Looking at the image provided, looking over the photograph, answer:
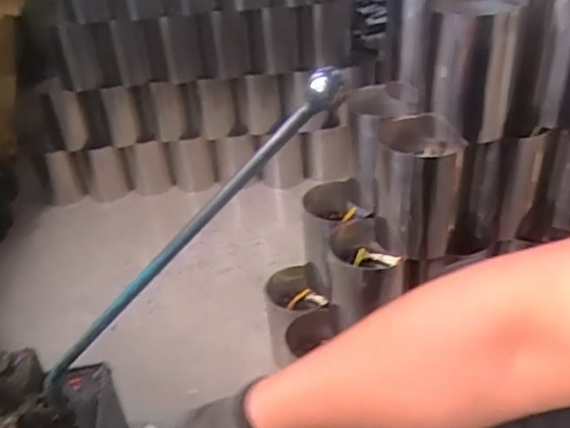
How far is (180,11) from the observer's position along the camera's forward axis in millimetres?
1350

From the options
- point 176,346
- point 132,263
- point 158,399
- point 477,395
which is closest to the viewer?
point 477,395

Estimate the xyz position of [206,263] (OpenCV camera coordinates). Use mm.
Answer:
(-179, 114, 1367)

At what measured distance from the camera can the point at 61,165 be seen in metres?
1.518

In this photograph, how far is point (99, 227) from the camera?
4.874ft

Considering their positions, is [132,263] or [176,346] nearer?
[176,346]

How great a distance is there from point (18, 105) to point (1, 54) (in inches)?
6.64

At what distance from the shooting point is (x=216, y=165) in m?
1.590

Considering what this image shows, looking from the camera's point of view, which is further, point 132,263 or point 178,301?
point 132,263

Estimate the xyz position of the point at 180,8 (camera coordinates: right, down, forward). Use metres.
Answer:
(-0.235, -0.463, 1.343)

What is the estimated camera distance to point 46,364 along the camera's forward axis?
1.129 m

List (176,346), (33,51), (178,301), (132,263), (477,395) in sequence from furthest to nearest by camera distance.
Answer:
(33,51) → (132,263) → (178,301) → (176,346) → (477,395)

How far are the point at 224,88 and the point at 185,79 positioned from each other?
0.319 feet

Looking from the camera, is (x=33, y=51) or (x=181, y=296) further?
(x=33, y=51)

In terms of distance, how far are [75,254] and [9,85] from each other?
67.4 centimetres

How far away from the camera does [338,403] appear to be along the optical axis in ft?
1.450

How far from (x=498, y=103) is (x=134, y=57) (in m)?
0.860

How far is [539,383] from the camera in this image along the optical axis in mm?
364

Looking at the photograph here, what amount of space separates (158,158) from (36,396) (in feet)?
3.314

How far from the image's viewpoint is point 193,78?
1445 mm

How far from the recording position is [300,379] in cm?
46.5

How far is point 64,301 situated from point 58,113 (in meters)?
0.496

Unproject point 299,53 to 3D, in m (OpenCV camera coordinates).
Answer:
(0.035, -0.390, 1.447)
